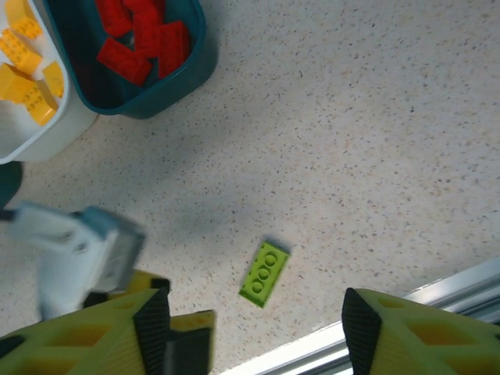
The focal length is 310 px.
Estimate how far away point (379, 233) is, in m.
0.30
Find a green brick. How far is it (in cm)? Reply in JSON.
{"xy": [269, 262], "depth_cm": 32.2}
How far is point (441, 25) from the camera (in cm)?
29.6
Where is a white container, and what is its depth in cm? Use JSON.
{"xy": [25, 148], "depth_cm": 35.3}
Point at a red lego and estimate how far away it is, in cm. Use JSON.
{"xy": [122, 60], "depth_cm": 37.1}
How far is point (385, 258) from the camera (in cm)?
29.9
